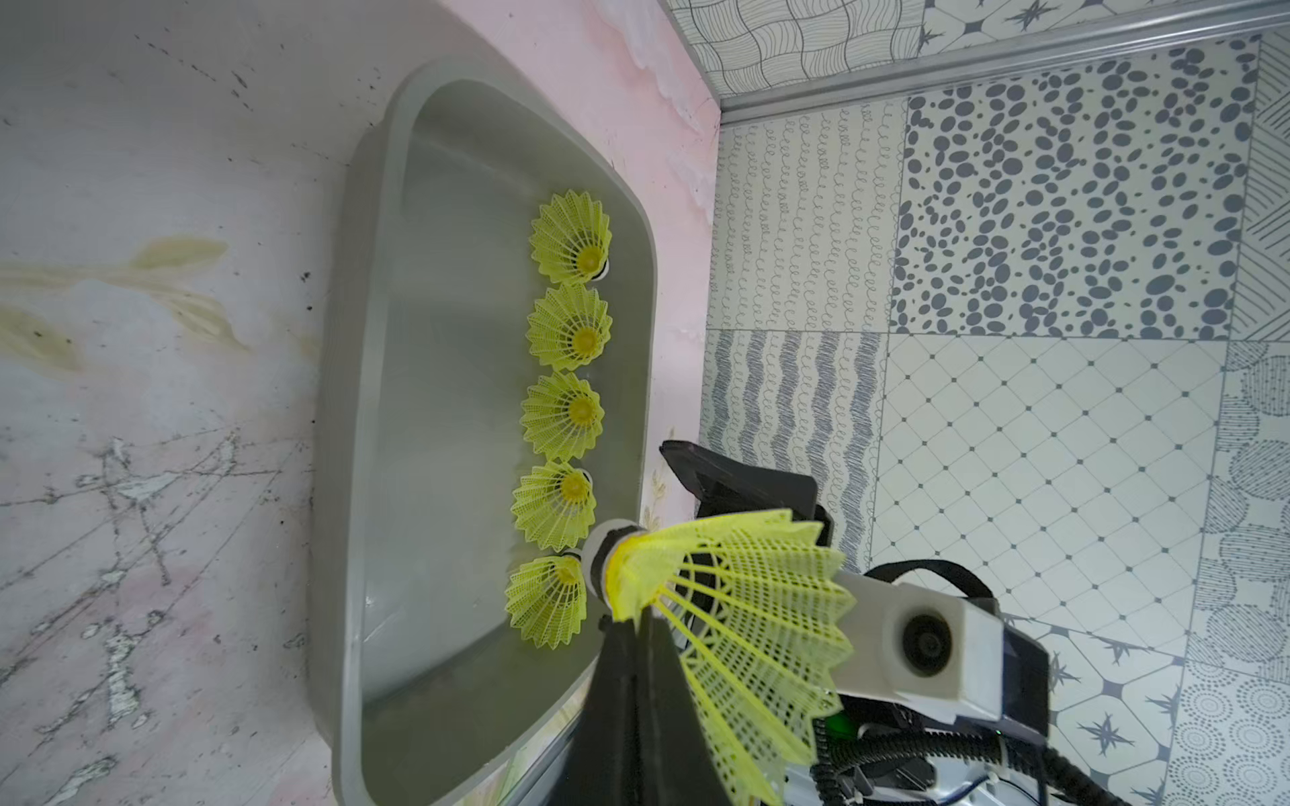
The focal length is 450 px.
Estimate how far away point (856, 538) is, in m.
0.702
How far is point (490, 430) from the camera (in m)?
0.318
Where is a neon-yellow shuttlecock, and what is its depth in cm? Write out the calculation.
Pixel: (571, 236)
Edges: (533, 232), (610, 242)
Size in the image = √((610 - 533)² + (242 - 232)²) = 78 px
True size ≈ 5.8 cm
Depth = focal length × true size / size in the image = 450 × 5.8 / 78 = 33.5 cm
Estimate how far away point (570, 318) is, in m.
0.348
